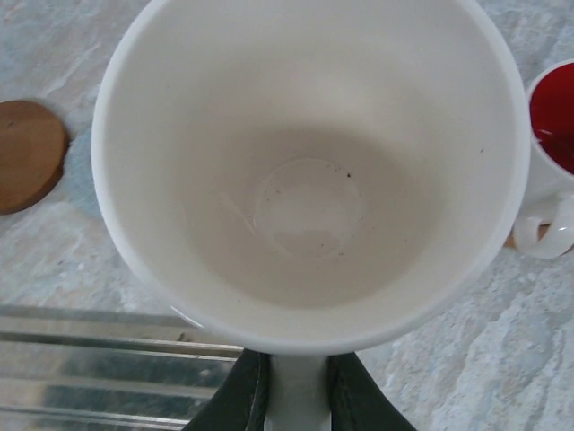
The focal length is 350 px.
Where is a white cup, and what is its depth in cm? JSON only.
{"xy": [311, 163], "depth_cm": 15.9}
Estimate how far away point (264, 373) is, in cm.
6.9
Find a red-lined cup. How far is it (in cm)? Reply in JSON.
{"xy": [549, 197], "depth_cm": 20.6}
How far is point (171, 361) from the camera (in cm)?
25.7
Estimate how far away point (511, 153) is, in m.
0.06
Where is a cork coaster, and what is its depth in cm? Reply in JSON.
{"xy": [34, 138], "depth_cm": 31.0}
